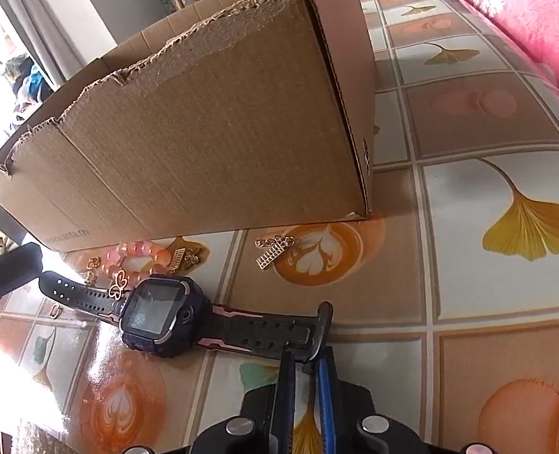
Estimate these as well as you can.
distance camera to the cardboard box at pixel [209, 137]: 14.2 cm
d(the counter at pixel [526, 356], the watch at pixel [162, 318]): 15.8 cm
farther one between the surface at [488, 191] and the counter at pixel [526, 356]: the surface at [488, 191]
